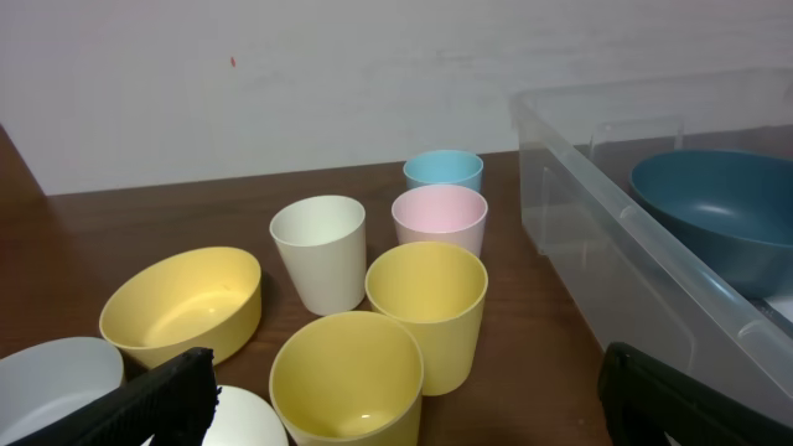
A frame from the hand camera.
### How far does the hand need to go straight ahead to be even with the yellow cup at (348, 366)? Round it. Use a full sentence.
In the gripper's forward direction, the gap from the tips to the yellow cup at (348, 366) measures 0.11 m.

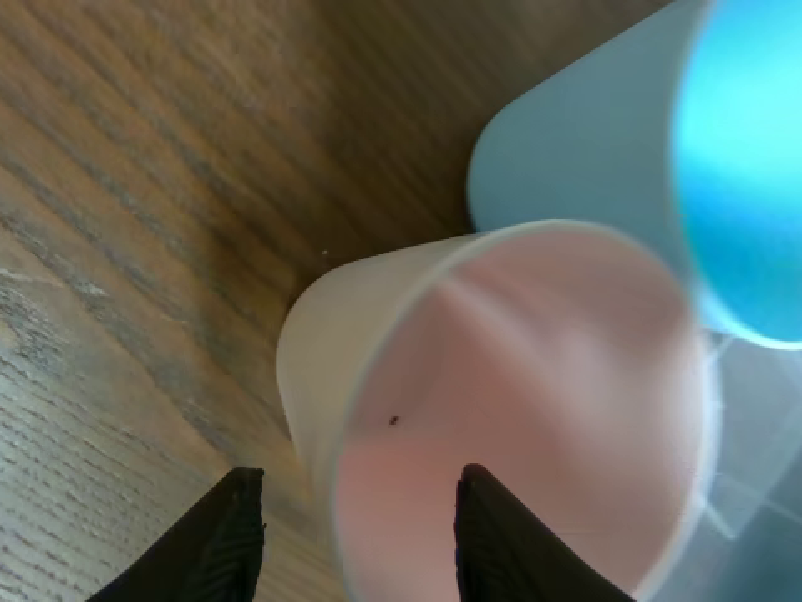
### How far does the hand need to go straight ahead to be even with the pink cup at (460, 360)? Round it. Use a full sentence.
In the gripper's forward direction, the gap from the tips to the pink cup at (460, 360) measures 0.06 m.

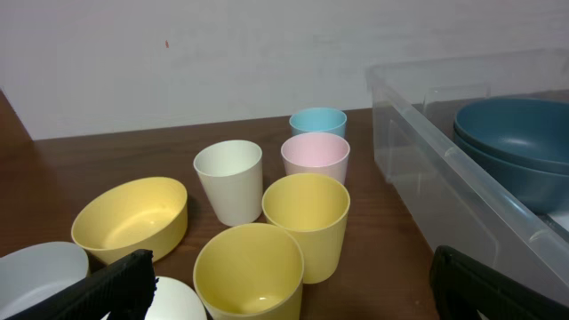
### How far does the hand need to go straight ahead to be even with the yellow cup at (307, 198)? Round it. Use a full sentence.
In the gripper's forward direction, the gap from the tips to the yellow cup at (307, 198) measures 0.18 m.

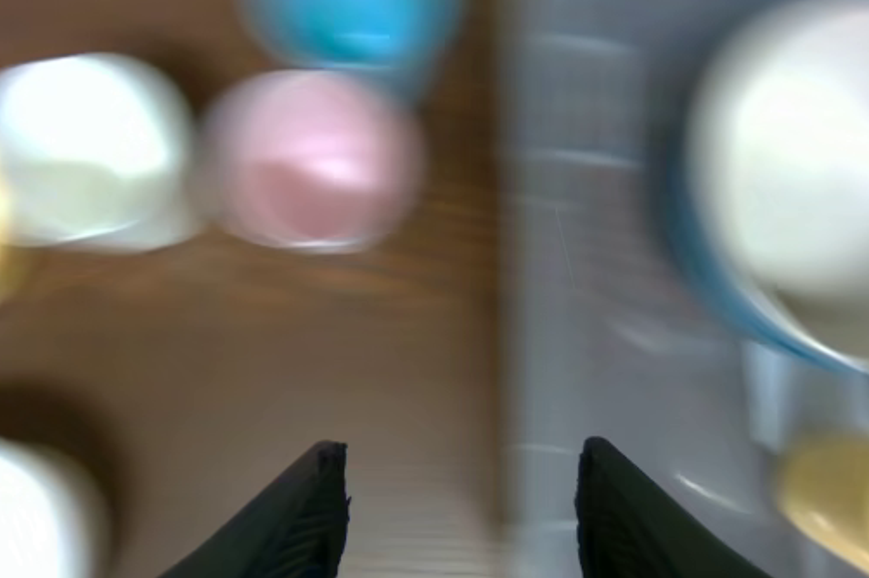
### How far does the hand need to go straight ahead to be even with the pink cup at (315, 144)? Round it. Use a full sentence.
In the gripper's forward direction, the gap from the tips to the pink cup at (315, 144) measures 0.17 m.

